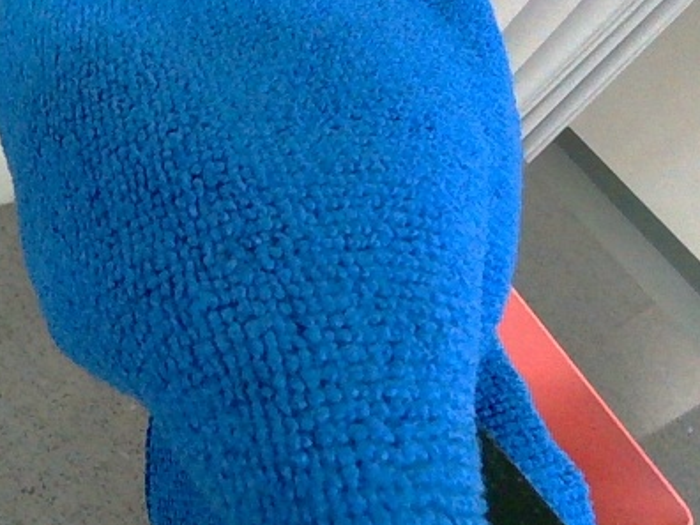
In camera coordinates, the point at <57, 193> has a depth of 9.0cm.
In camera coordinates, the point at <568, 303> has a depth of 94.5cm.
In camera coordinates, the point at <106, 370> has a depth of 8.3cm.
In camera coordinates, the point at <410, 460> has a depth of 6.4cm.
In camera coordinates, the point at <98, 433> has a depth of 44.6cm.
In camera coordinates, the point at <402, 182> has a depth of 8.5cm.
